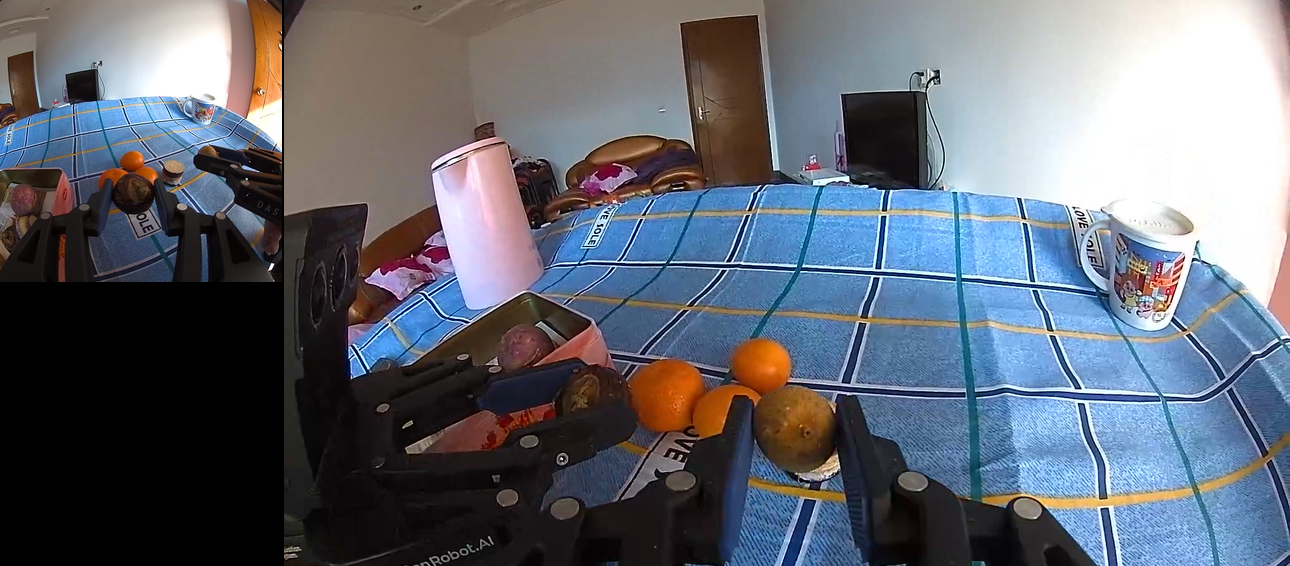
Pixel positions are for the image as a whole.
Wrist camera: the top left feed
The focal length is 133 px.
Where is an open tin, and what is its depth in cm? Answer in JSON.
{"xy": [28, 173], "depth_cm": 16.0}
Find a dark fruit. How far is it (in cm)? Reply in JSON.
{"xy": [133, 194], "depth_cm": 10.4}
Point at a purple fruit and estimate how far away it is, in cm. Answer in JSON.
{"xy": [24, 199], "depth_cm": 11.5}
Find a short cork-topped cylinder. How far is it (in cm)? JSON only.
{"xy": [173, 175], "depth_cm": 18.5}
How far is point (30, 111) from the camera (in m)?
3.106
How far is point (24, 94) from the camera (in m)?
2.724
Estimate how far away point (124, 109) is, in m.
0.403
